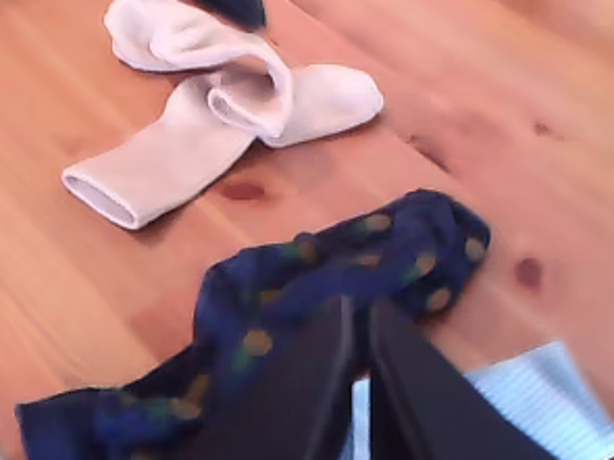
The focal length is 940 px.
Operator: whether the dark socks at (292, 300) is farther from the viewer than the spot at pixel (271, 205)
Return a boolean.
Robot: False
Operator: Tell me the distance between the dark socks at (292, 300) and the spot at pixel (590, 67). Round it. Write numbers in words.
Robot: Thirty-five centimetres
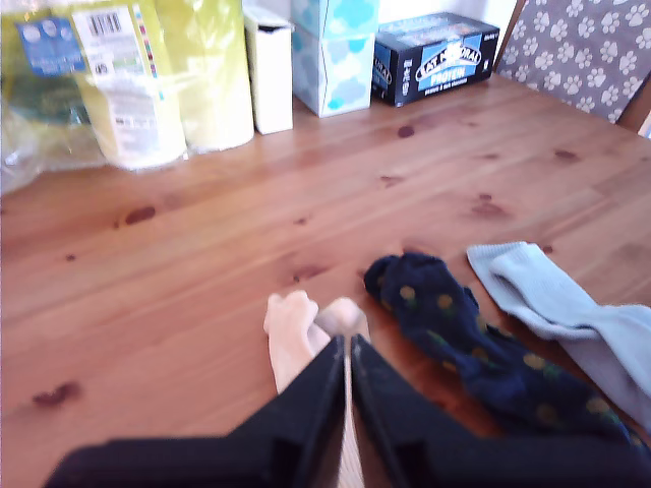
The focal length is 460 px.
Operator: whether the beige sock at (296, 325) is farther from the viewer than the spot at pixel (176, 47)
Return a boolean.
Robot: False
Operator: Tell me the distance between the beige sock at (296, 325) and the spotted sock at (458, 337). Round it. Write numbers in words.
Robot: Thirteen centimetres
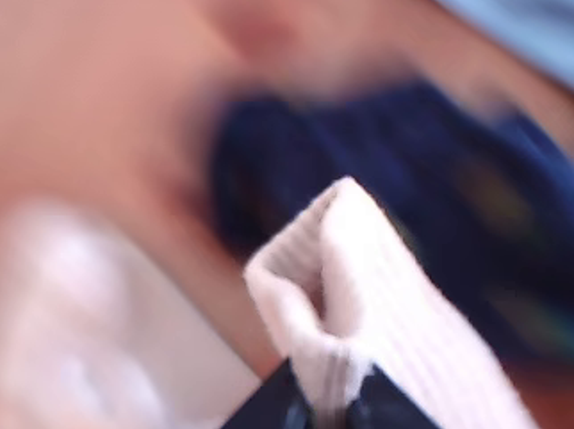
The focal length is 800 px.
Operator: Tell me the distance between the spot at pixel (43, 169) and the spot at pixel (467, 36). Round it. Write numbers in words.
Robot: Thirteen centimetres
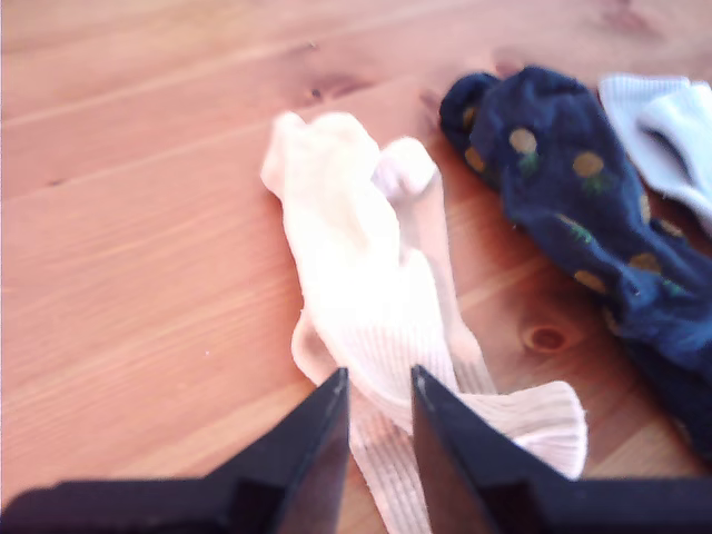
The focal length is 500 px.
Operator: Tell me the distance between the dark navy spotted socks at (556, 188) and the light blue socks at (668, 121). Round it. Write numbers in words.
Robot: Eleven centimetres
